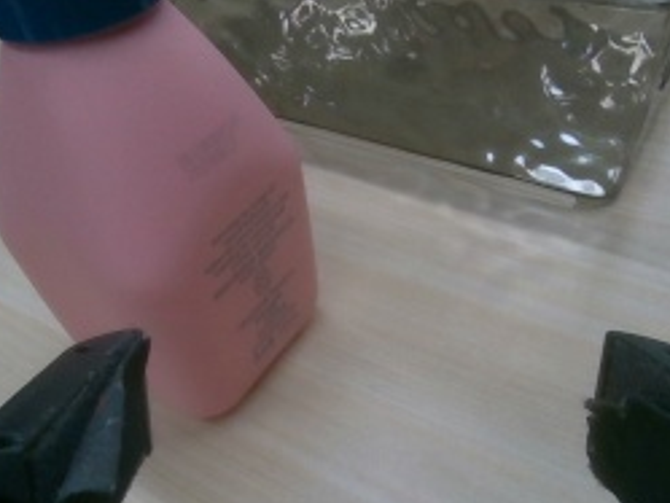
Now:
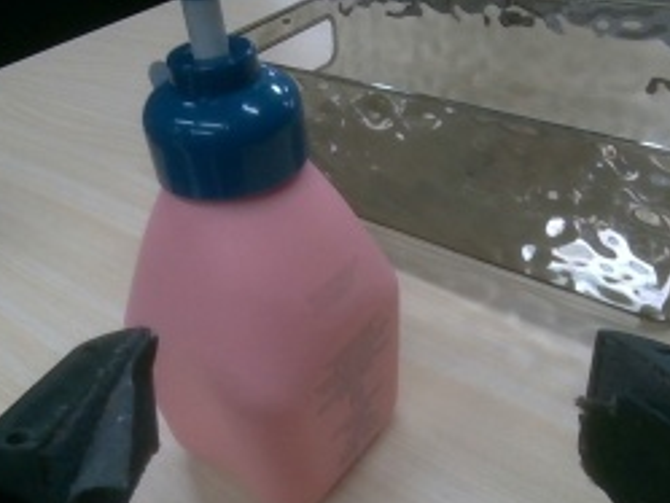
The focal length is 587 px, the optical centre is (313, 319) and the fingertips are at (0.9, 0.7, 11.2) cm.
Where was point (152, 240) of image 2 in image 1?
[0, 107]
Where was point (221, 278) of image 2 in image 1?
[76, 138]
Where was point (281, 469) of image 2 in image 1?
[184, 365]
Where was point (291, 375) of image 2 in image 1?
[173, 251]
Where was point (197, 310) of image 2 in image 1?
[56, 182]
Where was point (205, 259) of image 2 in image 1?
[55, 117]
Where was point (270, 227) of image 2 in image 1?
[124, 72]
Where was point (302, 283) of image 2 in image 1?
[172, 142]
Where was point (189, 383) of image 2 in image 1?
[61, 270]
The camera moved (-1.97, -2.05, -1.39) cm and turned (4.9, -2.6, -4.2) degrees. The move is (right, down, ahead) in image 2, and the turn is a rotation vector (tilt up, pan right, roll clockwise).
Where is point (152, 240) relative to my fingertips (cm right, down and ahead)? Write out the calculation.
In image 1: (0, 107)
Lens distortion: small
Without the rotation = (0, 107) rotated by (-4.9, 2.6, 4.2) degrees = (55, 146)
Shift in x = 55 - 152 = -97 px
Pixels from centre = 55 - 313 = -258 px
Depth = (focal length · move right - pixels from centre · move ahead) / shift = (587 · (-1.97) - (-258) · (-1.39)) / (-97) = (-1156.39 - 358.62) / (-97) = -1515.01 / (-97) = 15.6 cm
Right of the camera = (x - centre x) · depth / focal length = (152 - 313) · 15.6 / 587 = -4.3 cm
Down from the camera = (y - centre y) · depth / focal length = (240 - 319) · 15.6 / 587 = -2.1 cm
Offset = (right, down, depth) - fingertips = (-4.3, -2.1, 15.6) - (0.9, 0.7, 11.2) = (-5.2, -2.8, 4.4) cm
Would the fingertips close on that exact spot? no
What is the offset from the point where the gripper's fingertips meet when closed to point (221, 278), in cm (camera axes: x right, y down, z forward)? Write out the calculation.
In image 1: (76, 138)
Lens distortion: small
Without the rotation = (76, 138) rotated by (-4.9, 2.6, 4.2) degrees = (123, 179)
Shift in y = 179 - 278 = -99 px
Pixels from centre = 179 - 319 = -140 px
Depth = (focal length · move down - pixels from centre · move ahead) / shift = (587 · (-2.05) - (-140) · (-1.39)) / (-99) = (-1203.35 - 194.6) / (-99) = -1397.95 / (-99) = 14.1 cm
Right of the camera = (x - centre x) · depth / focal length = (221 - 313) · 14.1 / 587 = -2.2 cm
Down from the camera = (y - centre y) · depth / focal length = (278 - 319) · 14.1 / 587 = -1.0 cm
Offset = (right, down, depth) - fingertips = (-2.2, -1.0, 14.1) - (0.9, 0.7, 11.2) = (-3.1, -1.7, 2.9) cm
Would the fingertips close on that exact spot? no
